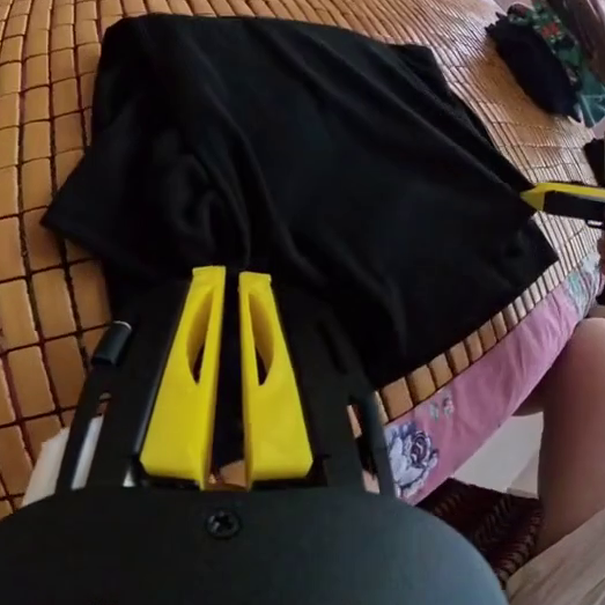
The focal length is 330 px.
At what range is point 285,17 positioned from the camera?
13.15 inches

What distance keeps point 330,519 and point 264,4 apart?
52.6cm

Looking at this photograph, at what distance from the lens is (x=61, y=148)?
18.9 centimetres

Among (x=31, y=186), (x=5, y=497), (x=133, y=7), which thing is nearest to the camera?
(x=5, y=497)

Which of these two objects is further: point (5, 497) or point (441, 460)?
point (441, 460)

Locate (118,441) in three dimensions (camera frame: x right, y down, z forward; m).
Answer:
(-0.038, 0.032, 0.060)

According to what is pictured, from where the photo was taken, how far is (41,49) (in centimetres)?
18.7

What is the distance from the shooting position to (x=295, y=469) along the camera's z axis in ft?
0.215

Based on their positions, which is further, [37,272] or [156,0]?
[156,0]

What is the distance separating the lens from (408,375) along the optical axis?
28.2 cm

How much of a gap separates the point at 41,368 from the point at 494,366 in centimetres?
42.4

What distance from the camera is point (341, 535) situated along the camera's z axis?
0.051 metres

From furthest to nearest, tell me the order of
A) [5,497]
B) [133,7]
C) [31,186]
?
[133,7] → [31,186] → [5,497]

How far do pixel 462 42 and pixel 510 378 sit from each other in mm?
721

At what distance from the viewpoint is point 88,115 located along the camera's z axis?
203mm

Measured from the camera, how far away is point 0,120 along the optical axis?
16.5 centimetres

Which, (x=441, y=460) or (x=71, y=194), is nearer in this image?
(x=71, y=194)

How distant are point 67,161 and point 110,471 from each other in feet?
0.789

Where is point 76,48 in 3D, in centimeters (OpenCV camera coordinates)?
(-21.3, -25.3, 20.4)

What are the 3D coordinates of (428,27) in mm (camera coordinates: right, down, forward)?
(300, -555, 512)

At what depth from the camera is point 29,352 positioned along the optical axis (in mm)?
161

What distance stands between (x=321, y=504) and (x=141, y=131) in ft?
0.848

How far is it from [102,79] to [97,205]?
12.7 centimetres
